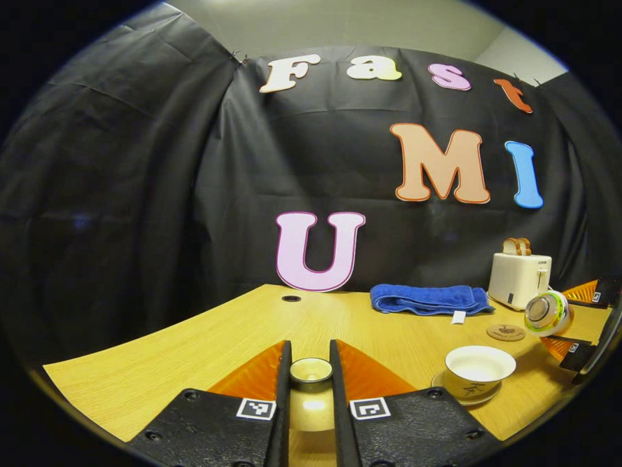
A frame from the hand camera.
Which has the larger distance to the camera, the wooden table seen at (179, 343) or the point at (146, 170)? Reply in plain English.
The point at (146, 170), I'd say.
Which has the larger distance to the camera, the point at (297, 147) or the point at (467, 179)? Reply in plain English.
The point at (297, 147) is further.
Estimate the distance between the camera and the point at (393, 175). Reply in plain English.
The camera is 26.5 in from the point at (393, 175).
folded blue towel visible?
Yes
